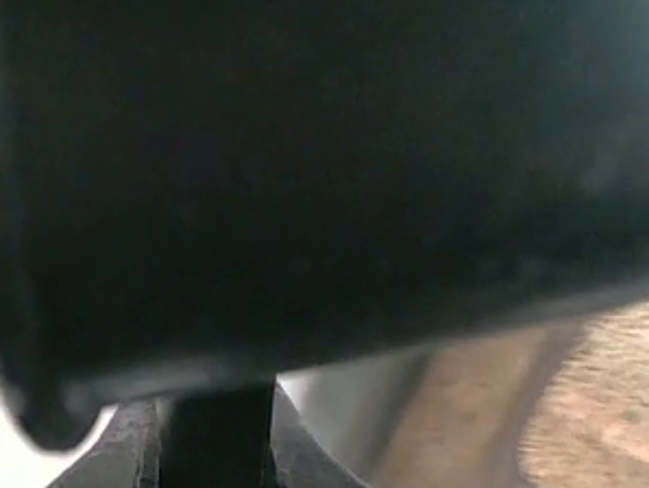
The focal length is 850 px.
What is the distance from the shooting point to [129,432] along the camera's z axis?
0.382 feet

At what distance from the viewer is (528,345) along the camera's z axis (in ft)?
0.717

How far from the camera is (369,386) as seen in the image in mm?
237

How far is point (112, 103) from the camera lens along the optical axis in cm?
5.7

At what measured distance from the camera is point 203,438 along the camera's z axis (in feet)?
0.297

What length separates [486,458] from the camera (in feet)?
0.715

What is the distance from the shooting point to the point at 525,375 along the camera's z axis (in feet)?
0.711

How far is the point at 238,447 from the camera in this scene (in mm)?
92
